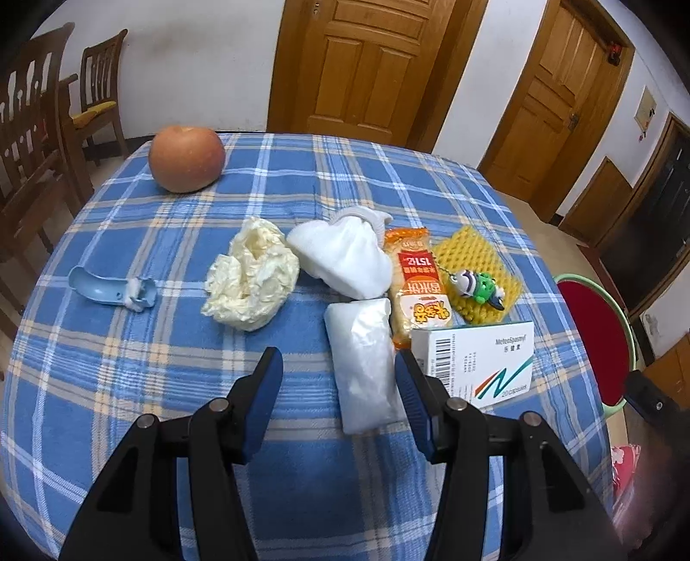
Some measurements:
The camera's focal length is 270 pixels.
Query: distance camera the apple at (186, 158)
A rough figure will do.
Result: 18 centimetres
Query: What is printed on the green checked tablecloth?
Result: The checked tablecloth is blue, not green.
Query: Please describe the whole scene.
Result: A black two-fingered gripper reaches over a table with a checked cloth, where a round reddish fruit, crumpled white and cream items, a snack packet, a yellow sponge-like piece and a small white box are spread out. Behind the table are wooden doors, white walls and wooden chairs.
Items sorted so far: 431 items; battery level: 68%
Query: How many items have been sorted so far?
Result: So far, 431 items have been sorted.
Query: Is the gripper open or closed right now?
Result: The gripper is open, with a wide gap between its two fingers.
